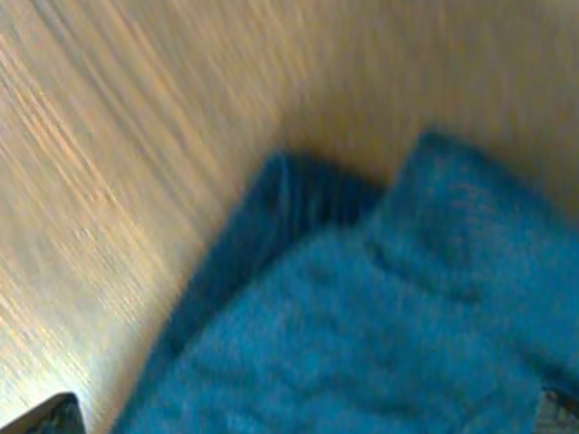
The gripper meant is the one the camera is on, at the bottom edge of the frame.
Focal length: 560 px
Measured only along the gripper's pointing direction, how far away from the fingertips is the clothes at 485,362 (metres)? Tell me briefly.
=> Around 0.105 meters to go.
How far do I need to slide sideways to line up with the clothes at 485,362 (metres)? Tell me briefly.
=> From here, 0.069 meters right.
